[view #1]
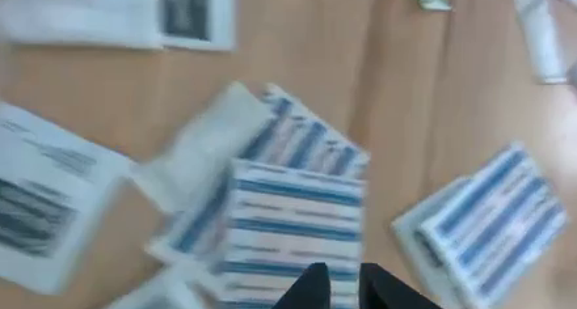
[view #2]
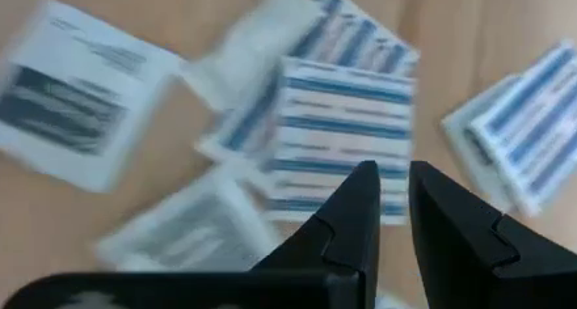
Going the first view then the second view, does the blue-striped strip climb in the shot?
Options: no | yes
yes
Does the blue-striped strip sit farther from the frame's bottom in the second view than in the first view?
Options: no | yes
yes
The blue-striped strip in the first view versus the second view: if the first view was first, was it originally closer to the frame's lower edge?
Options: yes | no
yes
